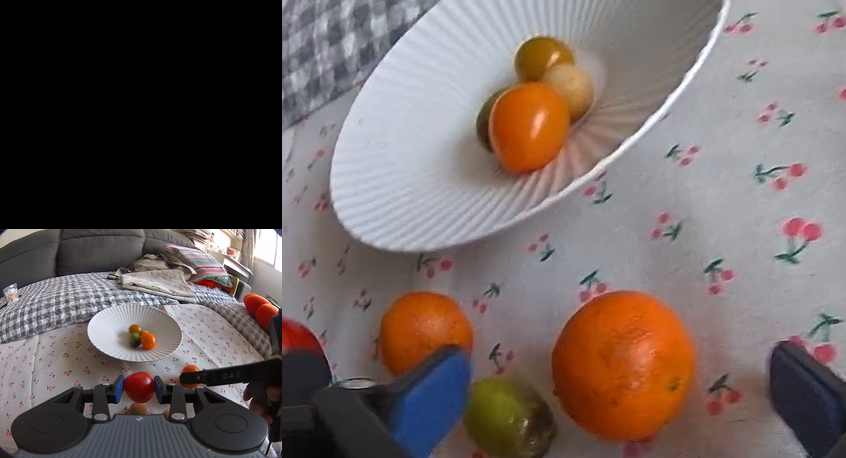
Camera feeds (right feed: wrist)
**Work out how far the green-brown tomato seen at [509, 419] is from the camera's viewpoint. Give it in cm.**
18.4 cm

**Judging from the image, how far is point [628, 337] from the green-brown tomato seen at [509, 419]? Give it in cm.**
5.3 cm

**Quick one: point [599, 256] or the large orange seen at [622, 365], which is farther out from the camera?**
point [599, 256]

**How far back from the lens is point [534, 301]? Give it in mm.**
231 mm

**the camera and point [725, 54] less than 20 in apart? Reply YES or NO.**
YES

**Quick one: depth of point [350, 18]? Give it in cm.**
42.3 cm

